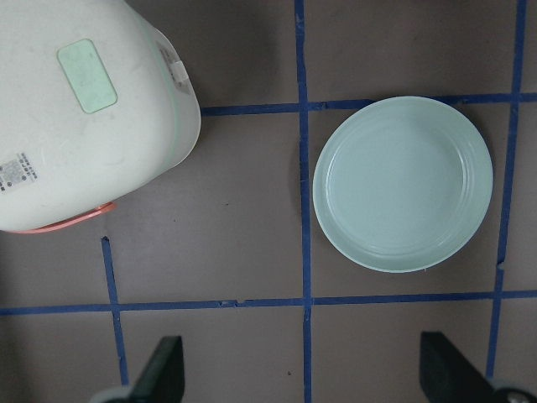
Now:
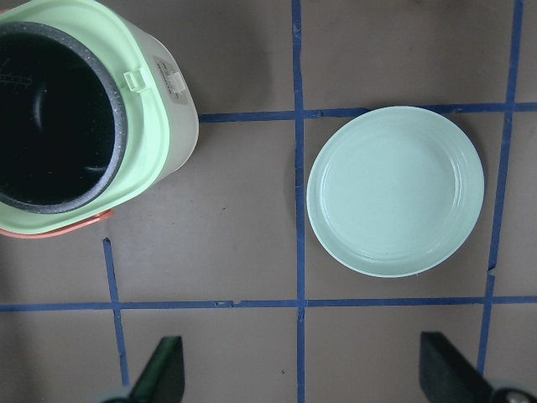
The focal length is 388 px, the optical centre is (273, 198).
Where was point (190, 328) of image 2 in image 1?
[191, 329]
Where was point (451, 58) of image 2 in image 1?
[457, 48]
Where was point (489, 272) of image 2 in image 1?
[498, 266]
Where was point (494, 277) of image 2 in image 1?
[503, 271]
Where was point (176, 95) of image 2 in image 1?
[179, 84]
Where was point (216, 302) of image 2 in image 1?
[220, 302]
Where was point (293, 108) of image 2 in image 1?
[297, 101]
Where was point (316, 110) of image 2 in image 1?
[321, 102]
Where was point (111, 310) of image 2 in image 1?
[110, 312]
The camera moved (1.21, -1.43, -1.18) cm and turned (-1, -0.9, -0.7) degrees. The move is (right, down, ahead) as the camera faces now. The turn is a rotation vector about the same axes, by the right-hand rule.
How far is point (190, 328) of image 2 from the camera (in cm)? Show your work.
Match in image 1: (191, 329)
Lens distortion: small
With the camera's turn undone = (191, 329) rotated by (1, 0.9, 0.7) degrees = (196, 320)
Disparity in y = 320 − 328 = -8 px, too small to triangulate
Depth ≈ 52.3 cm
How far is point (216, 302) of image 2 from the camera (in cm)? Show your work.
Match in image 1: (220, 302)
Lens distortion: small
With the camera's turn undone = (220, 302) rotated by (1, 0.9, 0.7) degrees = (225, 294)
Disparity in x = 225 − 216 = 9 px, too small to triangulate
Depth ≈ 51.2 cm
